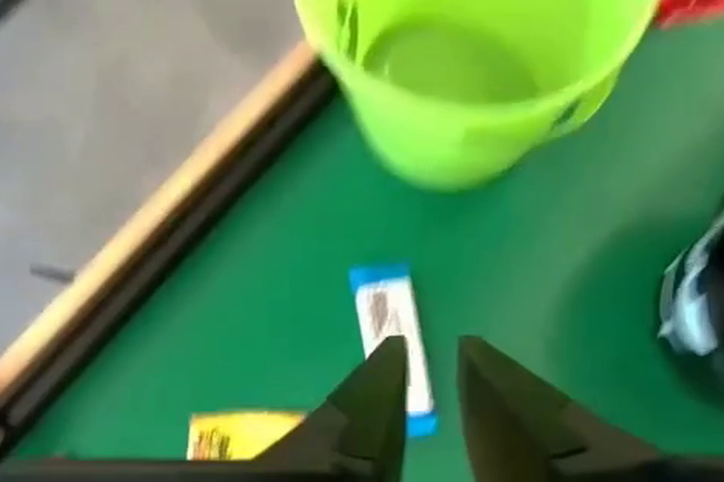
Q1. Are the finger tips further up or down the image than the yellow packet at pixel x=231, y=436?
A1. up

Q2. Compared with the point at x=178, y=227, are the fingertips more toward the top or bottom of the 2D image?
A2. bottom

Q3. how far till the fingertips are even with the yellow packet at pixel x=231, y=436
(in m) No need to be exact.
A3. 0.12m

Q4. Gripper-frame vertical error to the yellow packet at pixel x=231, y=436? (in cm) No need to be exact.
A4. 12cm down

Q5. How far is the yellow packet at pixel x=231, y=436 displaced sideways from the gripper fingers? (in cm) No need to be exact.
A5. 10cm left

